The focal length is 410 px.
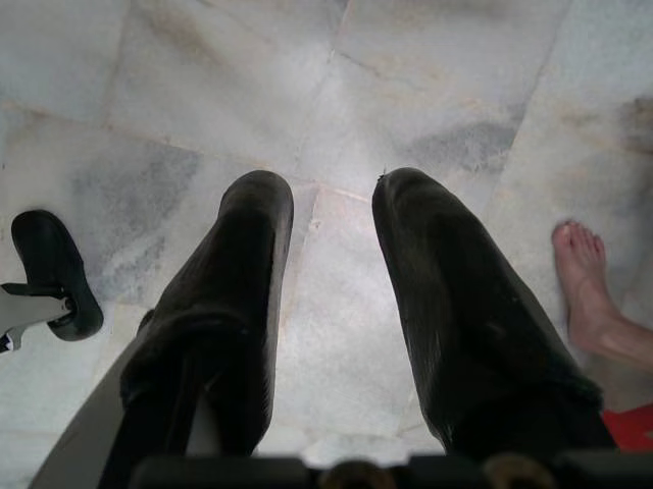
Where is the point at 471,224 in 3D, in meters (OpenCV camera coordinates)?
(0.028, -0.002, 0.077)

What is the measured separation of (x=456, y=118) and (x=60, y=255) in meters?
0.64

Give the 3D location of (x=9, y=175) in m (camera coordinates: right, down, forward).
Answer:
(-0.451, -0.088, 0.583)

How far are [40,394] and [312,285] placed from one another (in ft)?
1.50

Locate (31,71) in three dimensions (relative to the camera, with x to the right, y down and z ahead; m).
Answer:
(-0.408, -0.230, 0.567)

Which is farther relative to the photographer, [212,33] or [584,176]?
[584,176]

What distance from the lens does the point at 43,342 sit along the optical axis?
62.7cm

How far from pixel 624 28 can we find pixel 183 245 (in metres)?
0.80

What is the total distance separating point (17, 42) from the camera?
56.0 cm

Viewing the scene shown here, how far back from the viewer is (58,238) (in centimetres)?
59.4

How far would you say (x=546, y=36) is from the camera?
655 millimetres

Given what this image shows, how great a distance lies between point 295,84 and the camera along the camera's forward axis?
2.014 feet

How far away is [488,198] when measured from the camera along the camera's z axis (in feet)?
2.23

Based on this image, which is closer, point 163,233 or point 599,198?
point 163,233

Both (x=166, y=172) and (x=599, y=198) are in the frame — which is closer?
(x=166, y=172)

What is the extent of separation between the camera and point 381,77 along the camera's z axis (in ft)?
2.06

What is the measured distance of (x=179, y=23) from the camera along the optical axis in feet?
1.92

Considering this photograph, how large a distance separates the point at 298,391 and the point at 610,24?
31.38 inches

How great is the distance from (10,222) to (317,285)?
0.46 metres

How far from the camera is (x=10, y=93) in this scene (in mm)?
567

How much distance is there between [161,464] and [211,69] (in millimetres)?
628
